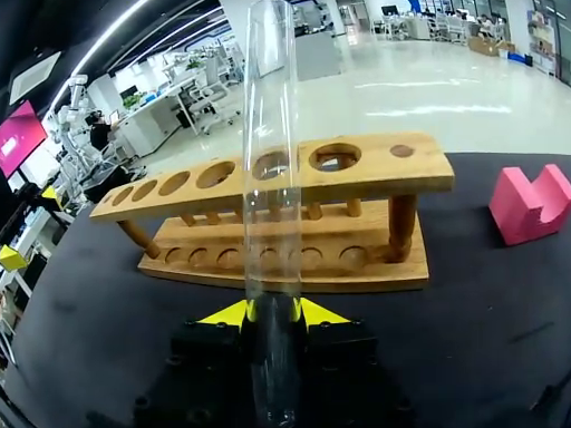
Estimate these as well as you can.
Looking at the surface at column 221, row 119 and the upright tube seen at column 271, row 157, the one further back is the surface at column 221, row 119.
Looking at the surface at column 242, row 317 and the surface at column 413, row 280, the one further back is the surface at column 413, row 280.
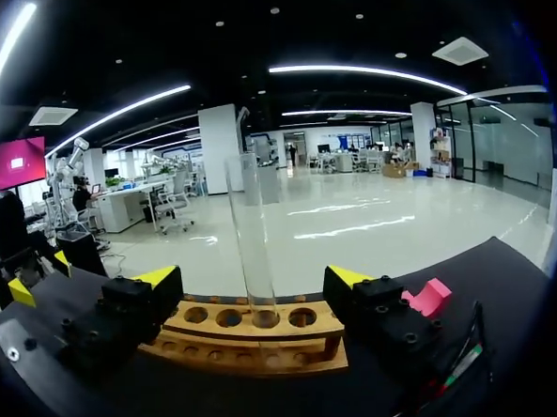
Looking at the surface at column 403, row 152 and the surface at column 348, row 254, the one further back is the surface at column 403, row 152.
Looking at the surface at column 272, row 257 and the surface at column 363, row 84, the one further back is the surface at column 363, row 84.
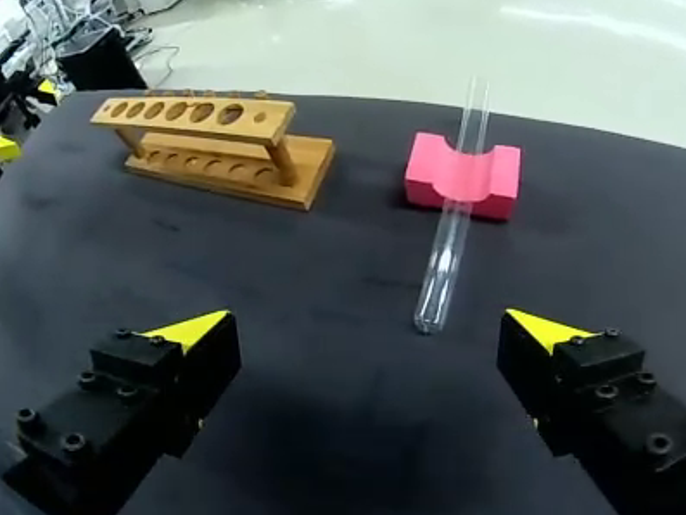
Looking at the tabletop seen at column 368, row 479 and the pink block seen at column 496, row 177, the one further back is the pink block.
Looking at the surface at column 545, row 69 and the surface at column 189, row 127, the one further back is the surface at column 545, row 69.
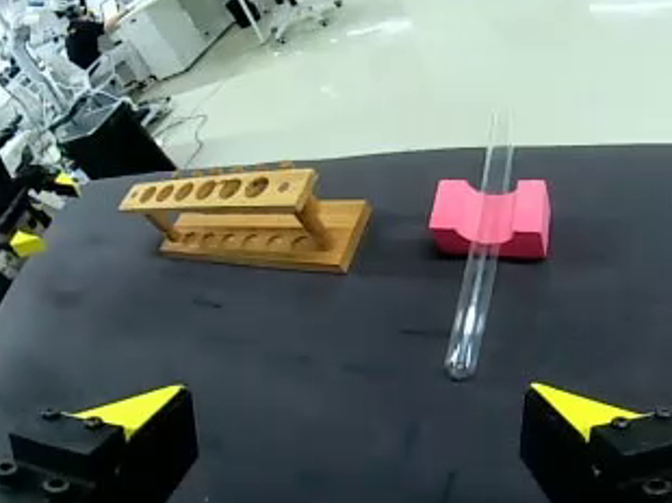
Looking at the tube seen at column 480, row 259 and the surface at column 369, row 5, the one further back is the surface at column 369, row 5.
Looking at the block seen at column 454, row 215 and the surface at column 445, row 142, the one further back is the surface at column 445, row 142.
